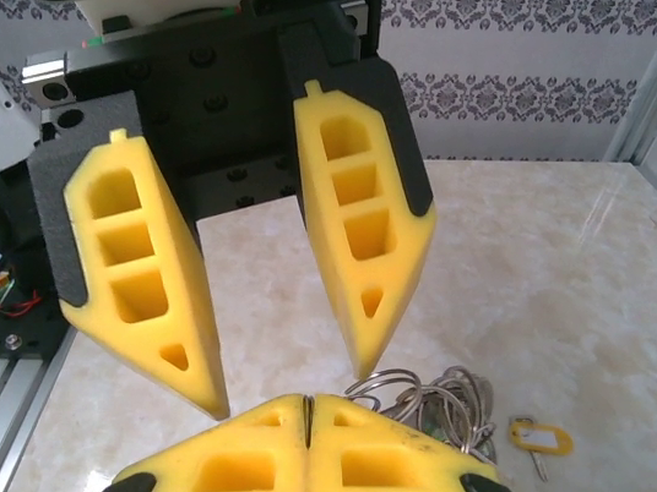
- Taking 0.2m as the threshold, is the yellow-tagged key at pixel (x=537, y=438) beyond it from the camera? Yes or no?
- yes
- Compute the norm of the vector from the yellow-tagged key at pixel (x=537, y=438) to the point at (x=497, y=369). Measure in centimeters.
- Approximately 6.8cm.
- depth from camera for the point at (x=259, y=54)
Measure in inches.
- Roughly 4.8in.
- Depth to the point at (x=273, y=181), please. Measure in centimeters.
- I'd estimate 16.1cm.
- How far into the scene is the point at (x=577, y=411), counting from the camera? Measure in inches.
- I'd say 16.2in.
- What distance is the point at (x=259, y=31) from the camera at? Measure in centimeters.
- Somewhere near 11.6cm.
